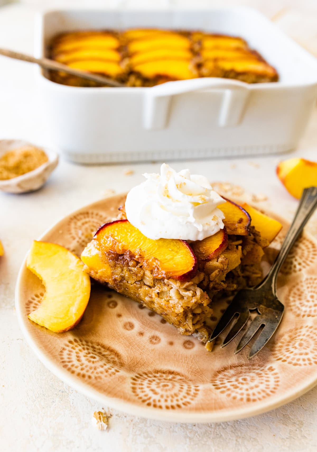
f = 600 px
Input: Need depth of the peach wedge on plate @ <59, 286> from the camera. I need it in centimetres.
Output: About 36.3 cm.
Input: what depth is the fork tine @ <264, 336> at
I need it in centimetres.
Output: About 35.2 cm.
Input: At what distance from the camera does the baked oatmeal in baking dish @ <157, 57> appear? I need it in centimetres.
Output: About 58.8 cm.
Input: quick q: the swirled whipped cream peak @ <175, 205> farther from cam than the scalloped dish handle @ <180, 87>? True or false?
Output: False.
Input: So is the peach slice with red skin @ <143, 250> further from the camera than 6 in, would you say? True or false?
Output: True.
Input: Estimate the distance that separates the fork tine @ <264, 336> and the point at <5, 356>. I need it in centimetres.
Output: About 15.5 cm.
